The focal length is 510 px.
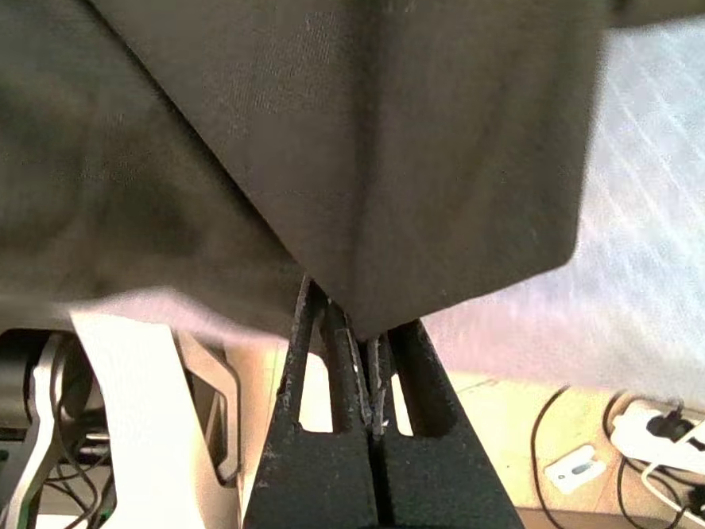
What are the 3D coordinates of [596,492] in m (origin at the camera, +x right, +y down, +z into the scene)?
(0.412, 0.388, 0.893)

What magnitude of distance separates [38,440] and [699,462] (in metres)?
0.951

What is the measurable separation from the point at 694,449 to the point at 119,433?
845 mm

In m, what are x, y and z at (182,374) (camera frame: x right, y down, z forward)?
(-0.171, 0.109, 0.496)

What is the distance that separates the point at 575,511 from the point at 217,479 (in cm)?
66.2

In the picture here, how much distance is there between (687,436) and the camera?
81.9 cm

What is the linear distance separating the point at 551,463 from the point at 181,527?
60.8cm

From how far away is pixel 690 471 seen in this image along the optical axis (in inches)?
34.76

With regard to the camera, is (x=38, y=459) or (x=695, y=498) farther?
(x=695, y=498)

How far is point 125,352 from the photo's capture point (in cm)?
46.7

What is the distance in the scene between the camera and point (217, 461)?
58.4 centimetres

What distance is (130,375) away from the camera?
1.568 feet

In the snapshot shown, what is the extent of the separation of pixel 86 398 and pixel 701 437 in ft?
2.947

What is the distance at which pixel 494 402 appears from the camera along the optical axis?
81.5 centimetres

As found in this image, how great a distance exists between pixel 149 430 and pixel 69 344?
147mm

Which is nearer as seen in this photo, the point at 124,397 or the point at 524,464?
the point at 124,397

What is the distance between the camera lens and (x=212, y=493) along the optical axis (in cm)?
56.7

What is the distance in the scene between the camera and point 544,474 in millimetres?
876

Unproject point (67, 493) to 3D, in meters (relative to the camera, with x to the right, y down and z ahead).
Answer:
(-0.384, 0.308, 0.644)

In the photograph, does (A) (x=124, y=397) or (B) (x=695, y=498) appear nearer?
(A) (x=124, y=397)

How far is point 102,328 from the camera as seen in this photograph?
0.453 meters
